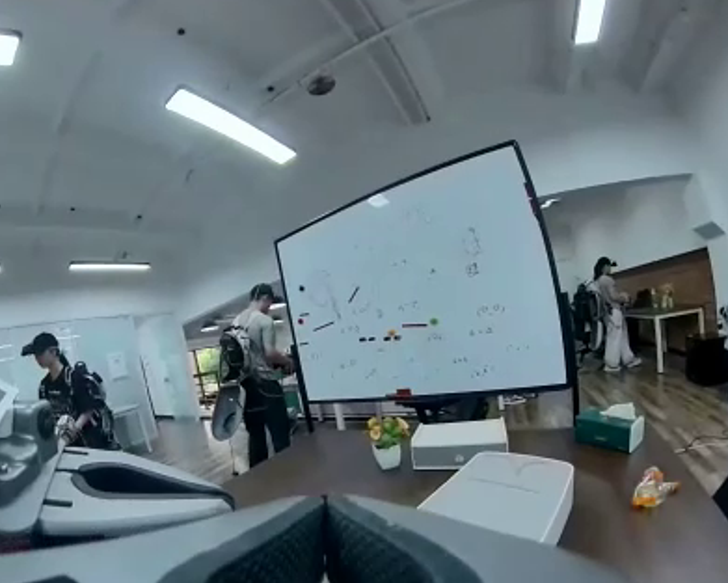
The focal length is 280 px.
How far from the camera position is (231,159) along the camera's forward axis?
10.496 ft

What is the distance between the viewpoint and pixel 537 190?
2.62 metres

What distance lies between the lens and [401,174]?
10.282 ft

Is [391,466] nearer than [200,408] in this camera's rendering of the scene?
Yes

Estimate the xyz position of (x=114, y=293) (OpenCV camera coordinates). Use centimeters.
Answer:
(-439.6, -19.5, 396.3)

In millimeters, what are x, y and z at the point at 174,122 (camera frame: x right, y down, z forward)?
(-1794, -1799, 2352)

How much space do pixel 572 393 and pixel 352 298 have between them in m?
0.92

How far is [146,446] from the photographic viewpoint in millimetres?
3325

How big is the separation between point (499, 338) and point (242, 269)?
3882 mm

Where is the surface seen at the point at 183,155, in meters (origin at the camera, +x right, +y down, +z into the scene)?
(-1.998, -1.674, 2.841)

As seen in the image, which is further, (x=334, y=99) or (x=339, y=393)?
(x=334, y=99)

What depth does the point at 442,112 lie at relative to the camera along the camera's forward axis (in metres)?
2.96

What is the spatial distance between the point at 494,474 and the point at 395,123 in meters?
3.53

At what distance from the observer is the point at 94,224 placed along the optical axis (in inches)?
123.21

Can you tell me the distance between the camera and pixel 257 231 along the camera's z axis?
3.91 m

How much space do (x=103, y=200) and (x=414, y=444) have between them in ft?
14.74

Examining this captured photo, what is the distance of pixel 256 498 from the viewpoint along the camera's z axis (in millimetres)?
561

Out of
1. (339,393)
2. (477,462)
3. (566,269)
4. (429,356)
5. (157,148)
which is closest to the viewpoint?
(477,462)

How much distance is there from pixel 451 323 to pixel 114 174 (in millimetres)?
3899

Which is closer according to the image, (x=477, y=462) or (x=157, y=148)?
(x=477, y=462)

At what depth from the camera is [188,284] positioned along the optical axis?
462.3 centimetres

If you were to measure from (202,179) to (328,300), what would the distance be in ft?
10.60

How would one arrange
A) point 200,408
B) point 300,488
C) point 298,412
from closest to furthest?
1. point 300,488
2. point 298,412
3. point 200,408
